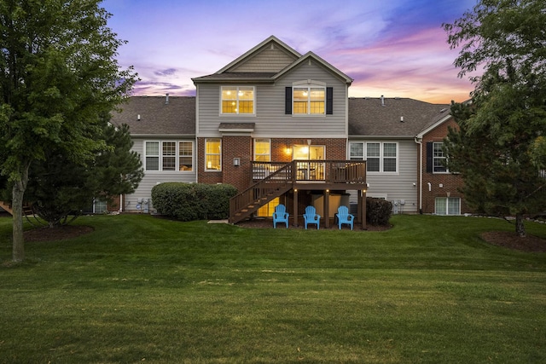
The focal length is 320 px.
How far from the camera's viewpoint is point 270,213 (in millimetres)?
17016

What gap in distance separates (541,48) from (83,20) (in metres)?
12.5

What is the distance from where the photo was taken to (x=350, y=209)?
17062 mm

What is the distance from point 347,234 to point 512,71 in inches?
300

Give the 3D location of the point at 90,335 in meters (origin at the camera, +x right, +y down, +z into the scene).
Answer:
(-2.32, 1.95, 4.04)

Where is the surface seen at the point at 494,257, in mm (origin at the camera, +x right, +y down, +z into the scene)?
(7171, 2459, 10289)

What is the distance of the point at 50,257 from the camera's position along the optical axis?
31.1 ft

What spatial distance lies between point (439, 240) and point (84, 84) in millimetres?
12926

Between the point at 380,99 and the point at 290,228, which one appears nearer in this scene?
the point at 290,228

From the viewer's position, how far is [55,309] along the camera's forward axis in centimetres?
496

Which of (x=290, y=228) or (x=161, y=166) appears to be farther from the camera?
(x=161, y=166)

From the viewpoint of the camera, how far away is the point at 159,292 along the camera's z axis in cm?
620

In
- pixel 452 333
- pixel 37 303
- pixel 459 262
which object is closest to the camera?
pixel 452 333

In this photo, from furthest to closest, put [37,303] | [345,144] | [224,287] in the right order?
[345,144] → [224,287] → [37,303]

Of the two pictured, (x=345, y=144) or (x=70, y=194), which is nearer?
(x=70, y=194)

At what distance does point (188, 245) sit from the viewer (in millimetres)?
11211

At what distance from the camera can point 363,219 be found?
552 inches

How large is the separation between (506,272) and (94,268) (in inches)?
434

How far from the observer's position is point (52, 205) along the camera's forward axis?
11.6m

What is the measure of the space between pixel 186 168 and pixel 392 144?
12.3m

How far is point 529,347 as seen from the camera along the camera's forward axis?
3.85m

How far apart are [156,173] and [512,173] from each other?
666 inches

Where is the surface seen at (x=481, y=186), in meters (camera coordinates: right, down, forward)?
(7.41, 0.15, 11.29)
